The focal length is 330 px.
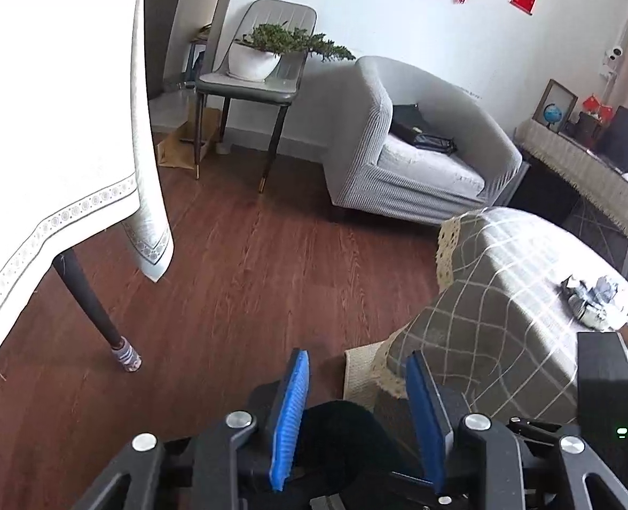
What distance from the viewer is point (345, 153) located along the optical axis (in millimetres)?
1147

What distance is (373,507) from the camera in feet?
1.389

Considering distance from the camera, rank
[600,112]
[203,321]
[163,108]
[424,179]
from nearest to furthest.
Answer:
[203,321] → [424,179] → [600,112] → [163,108]

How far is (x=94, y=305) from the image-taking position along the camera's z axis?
0.482 metres

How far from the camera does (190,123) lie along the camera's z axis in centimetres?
157.6

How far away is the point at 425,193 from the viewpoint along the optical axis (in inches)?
46.09

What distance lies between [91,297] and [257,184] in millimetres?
1034

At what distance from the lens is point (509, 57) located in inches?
51.29

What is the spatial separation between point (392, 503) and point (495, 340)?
0.306 metres

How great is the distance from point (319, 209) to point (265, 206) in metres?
0.229

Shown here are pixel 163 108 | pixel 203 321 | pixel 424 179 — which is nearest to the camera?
pixel 203 321

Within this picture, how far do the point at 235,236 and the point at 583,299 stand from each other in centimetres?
100.6

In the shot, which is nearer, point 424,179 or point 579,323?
point 579,323

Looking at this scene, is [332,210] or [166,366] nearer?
[166,366]

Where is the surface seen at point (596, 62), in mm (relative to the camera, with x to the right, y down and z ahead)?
(1637, -1234, 1161)

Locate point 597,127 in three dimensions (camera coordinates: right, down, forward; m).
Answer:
(1.597, -0.793, 1.264)

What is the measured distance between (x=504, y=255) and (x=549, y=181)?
5.153 ft

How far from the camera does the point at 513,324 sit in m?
0.267

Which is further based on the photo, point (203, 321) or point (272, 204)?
point (272, 204)

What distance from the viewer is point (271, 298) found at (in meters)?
0.918

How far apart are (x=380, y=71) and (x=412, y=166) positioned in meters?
0.569

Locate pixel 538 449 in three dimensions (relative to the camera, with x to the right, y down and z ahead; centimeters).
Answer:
(5.6, 5.0, 5.9)

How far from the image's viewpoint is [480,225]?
1.289 feet
